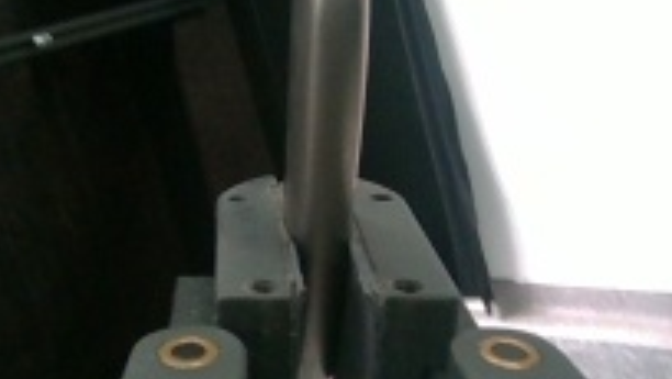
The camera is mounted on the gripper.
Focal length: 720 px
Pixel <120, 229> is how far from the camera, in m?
1.415 m

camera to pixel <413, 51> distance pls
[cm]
146.5 cm

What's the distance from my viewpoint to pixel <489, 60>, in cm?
192.1 cm

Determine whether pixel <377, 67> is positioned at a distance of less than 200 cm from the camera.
Yes

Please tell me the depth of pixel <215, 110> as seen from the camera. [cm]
159.8 cm

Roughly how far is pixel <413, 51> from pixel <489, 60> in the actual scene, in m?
0.518 m

